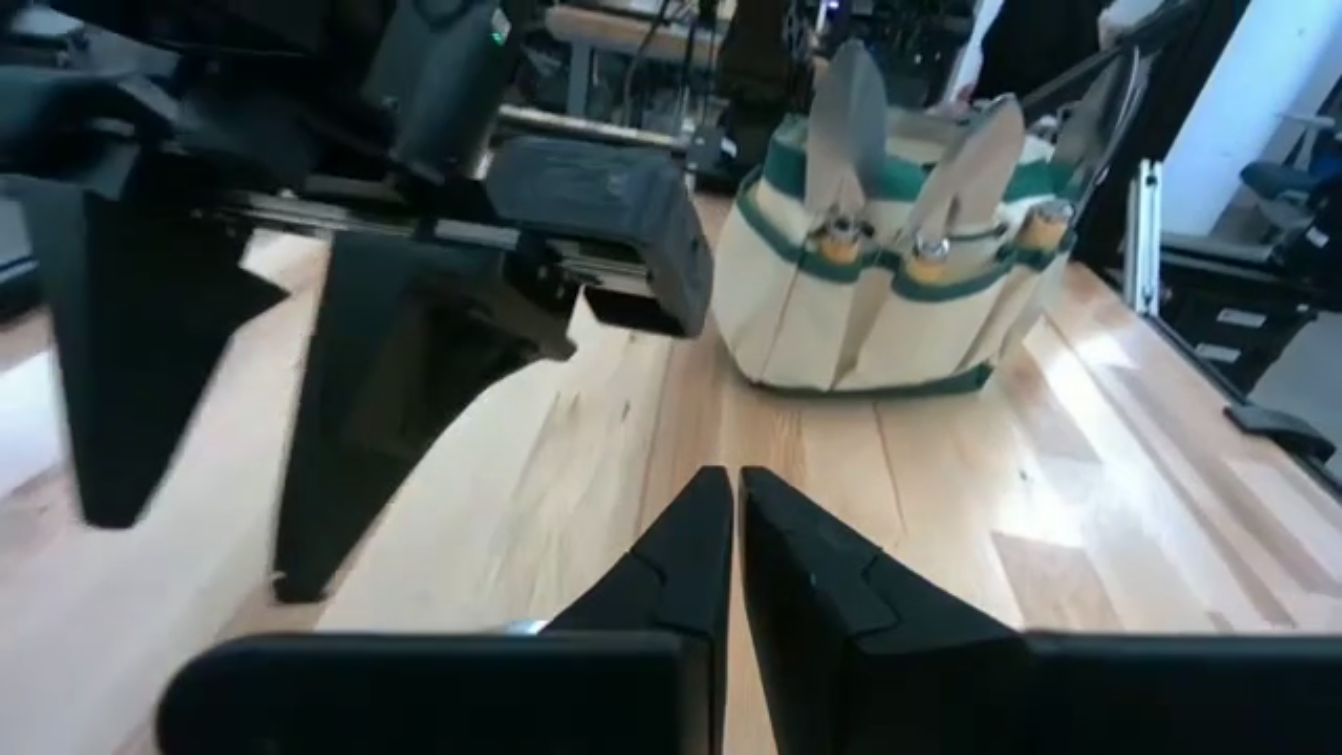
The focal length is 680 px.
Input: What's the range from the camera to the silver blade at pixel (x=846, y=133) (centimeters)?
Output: 30 centimeters.
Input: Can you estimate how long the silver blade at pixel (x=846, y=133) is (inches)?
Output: 3 inches.
